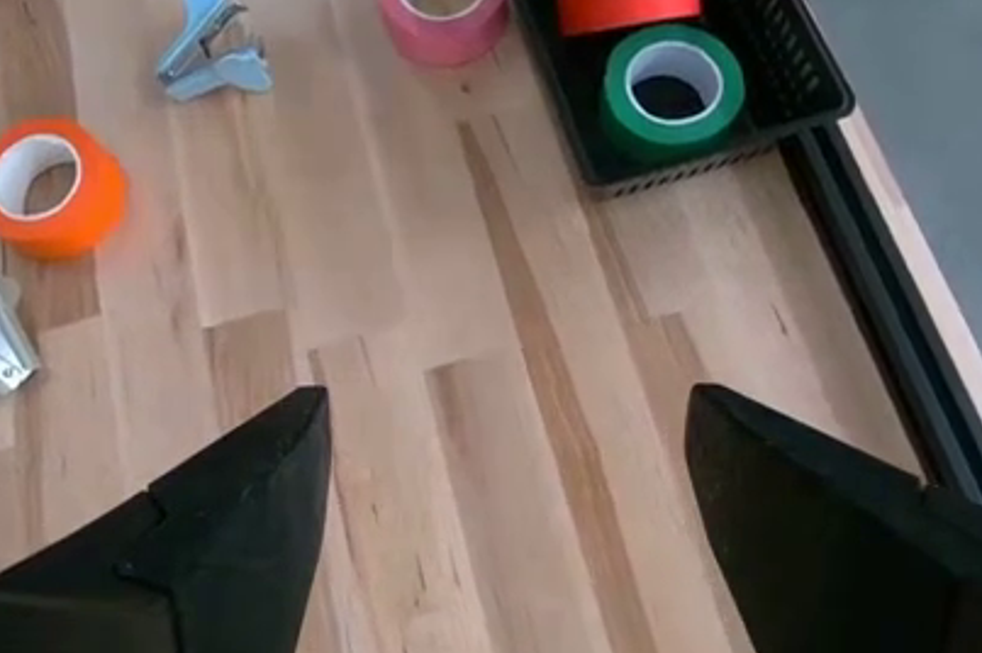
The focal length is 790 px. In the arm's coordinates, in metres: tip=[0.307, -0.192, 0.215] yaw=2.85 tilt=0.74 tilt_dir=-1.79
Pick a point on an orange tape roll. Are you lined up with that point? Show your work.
Orange tape roll: at (49, 188)
Spot straight below the gripper: (504, 534)
Error right in the image ≈ -0.215 m
Error up in the image ≈ 0.157 m
Image right, in the arm's axes = (cos(yaw), sin(yaw)) = (cos(2.85), sin(2.85)) = (-0.958, 0.287)
Image up, in the arm's axes = (-sin(yaw), cos(yaw)) = (-0.287, -0.958)
Move = error right × image right + error up × image up = -0.215 × (-0.958, 0.287) + 0.157 × (-0.287, -0.958) = (0.161, -0.212) m
Goal = tip + move = (0.307, -0.192) + (0.161, -0.212) = (0.468, -0.404) m
Length of the move = √(0.161² + (-0.212)²) = 0.266 m
Lined up (within 0.02 m)? 0.266 ≥ 0.02, so no
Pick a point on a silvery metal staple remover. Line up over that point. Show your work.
Silvery metal staple remover: at (3, 356)
Spot straight below the gripper: (504, 534)
Error right in the image ≈ -0.214 m
Error up in the image ≈ 0.070 m
Image right, in the arm's axes = (cos(yaw), sin(yaw)) = (cos(2.85), sin(2.85)) = (-0.958, 0.287)
Image up, in the arm's axes = (-sin(yaw), cos(yaw)) = (-0.287, -0.958)
Move = error right × image right + error up × image up = -0.214 × (-0.958, 0.287) + 0.070 × (-0.287, -0.958) = (0.185, -0.128) m
Goal = tip + move = (0.307, -0.192) + (0.185, -0.128) = (0.492, -0.320) m
Length of the move = √(0.185² + (-0.128)²) = 0.225 m
Lined up to begin with (within 0.02 m)? 0.225 ≥ 0.02, so no
